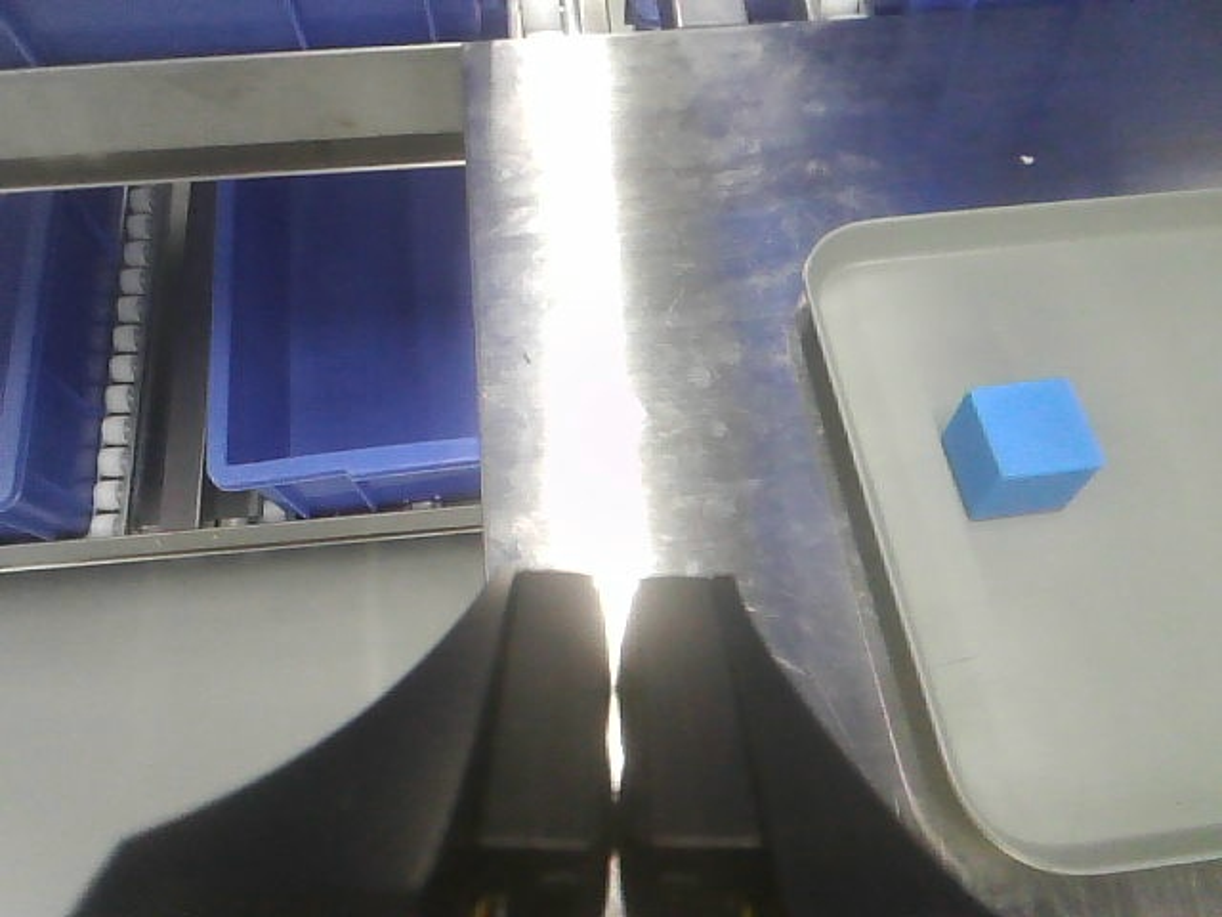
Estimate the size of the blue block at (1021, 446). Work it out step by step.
Actual size ≈ 4.5 cm
Edge pixels: (1014, 384), (1030, 513)
Size in the image = √((1030 − 1014)² + (513 − 384)²) = 130 px
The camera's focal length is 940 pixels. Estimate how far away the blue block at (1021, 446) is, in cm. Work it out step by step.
Depth = focal length × actual size ÷ size in the image = 940 × 4.5 ÷ 130 = 32.5 cm
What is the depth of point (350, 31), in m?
0.456
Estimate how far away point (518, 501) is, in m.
0.342
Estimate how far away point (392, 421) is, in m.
0.976
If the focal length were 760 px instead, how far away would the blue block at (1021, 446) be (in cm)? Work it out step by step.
Depth = focal length × actual size ÷ size in the image = 760 × 4.5 ÷ 130 = 26.3 cm
